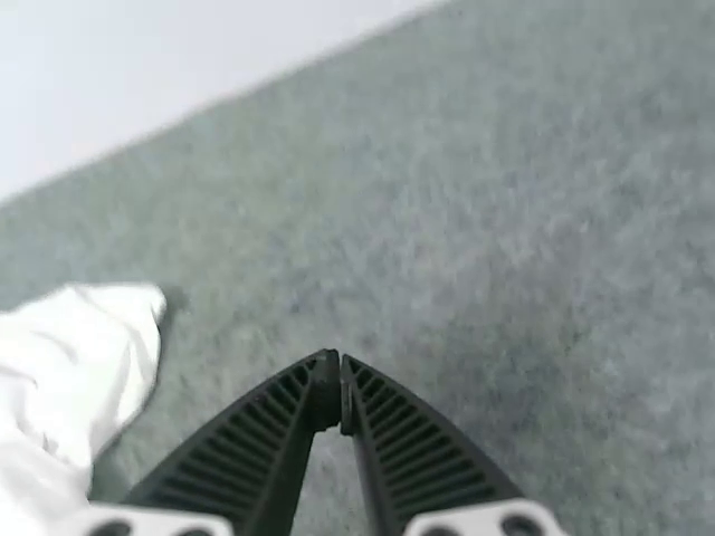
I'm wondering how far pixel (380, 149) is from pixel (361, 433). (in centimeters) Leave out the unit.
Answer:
26.8
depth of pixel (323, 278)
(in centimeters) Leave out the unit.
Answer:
28.7
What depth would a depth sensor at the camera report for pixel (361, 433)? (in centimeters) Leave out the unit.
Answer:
10.3
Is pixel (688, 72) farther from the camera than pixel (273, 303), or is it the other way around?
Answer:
pixel (688, 72)
